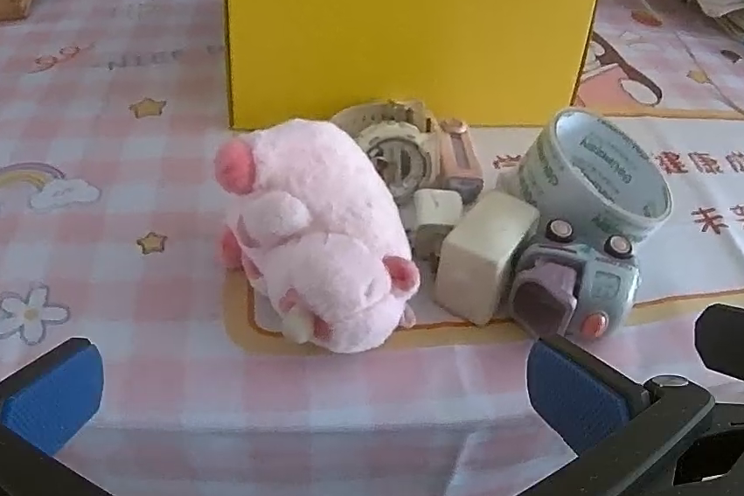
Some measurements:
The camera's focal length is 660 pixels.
Prompt: If a flashlight at the cream wristwatch near (394, 136) were aimed straight at the blue-grey toy car near (578, 290), which way across the photo would its beam point, left or right?
Response: right

Prompt: If you reflected this image in a mirror held along its bottom edge, would the reflection show the pink plush pig near (316, 238) to the left or right of the blue-grey toy car near (578, 290)?
Response: left

